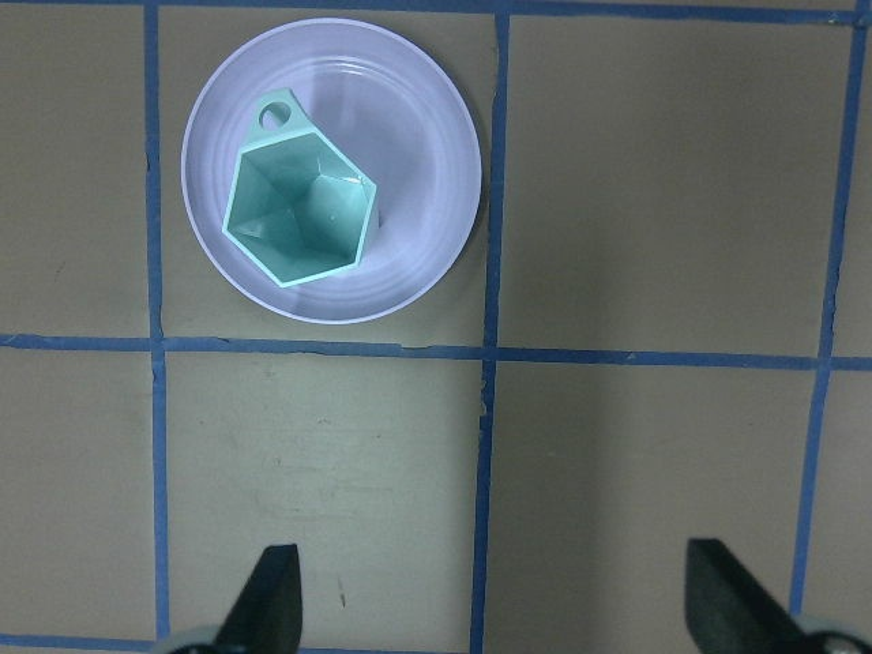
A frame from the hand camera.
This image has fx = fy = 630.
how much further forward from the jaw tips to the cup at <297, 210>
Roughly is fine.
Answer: approximately 29 cm
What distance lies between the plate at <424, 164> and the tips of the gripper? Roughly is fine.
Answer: approximately 33 cm
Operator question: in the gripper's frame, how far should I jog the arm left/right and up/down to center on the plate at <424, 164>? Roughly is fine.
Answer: left: 3 cm and up: 14 cm
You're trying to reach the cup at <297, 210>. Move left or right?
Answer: left
